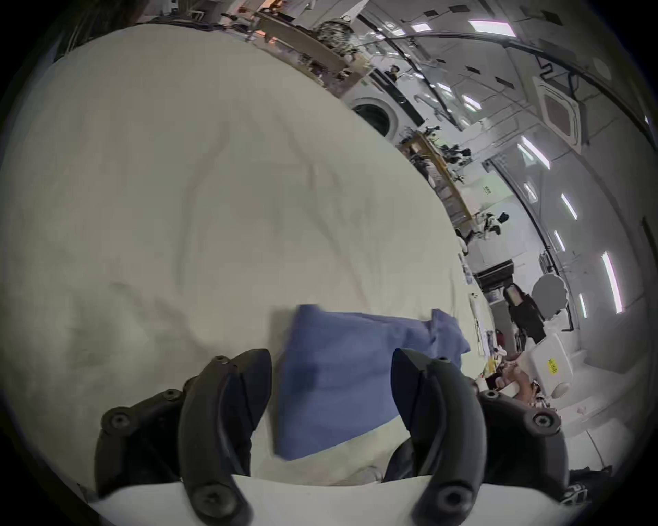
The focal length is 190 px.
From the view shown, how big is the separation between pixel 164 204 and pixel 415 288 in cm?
40.9

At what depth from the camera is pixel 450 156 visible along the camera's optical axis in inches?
134.91

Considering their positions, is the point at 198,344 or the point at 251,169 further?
the point at 251,169

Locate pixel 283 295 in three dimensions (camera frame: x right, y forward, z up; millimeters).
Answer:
(-41, 171, -29)

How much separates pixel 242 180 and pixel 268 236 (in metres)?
0.068

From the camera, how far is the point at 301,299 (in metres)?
0.182

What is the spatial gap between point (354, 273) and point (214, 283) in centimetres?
17.0

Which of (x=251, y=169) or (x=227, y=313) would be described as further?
(x=251, y=169)

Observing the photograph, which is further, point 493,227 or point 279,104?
point 493,227

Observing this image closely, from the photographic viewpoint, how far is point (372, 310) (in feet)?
0.816

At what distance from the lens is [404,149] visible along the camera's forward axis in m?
1.445

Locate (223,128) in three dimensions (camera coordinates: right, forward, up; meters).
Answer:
(-0.131, 0.181, 0.167)

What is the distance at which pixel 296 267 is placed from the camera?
0.191 metres

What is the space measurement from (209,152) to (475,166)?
25.788 ft

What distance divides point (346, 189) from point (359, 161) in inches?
6.25

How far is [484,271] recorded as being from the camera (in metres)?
4.086

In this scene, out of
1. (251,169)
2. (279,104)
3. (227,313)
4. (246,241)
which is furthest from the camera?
(279,104)

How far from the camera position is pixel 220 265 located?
13.9cm

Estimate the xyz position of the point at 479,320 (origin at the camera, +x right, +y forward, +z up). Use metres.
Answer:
(0.716, 0.727, -0.273)

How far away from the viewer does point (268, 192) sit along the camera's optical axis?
0.199 metres

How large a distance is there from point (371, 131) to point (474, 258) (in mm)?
4860

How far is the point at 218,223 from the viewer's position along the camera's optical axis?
0.486ft

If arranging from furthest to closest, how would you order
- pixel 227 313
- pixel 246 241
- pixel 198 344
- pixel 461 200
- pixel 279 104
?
pixel 461 200 → pixel 279 104 → pixel 246 241 → pixel 227 313 → pixel 198 344
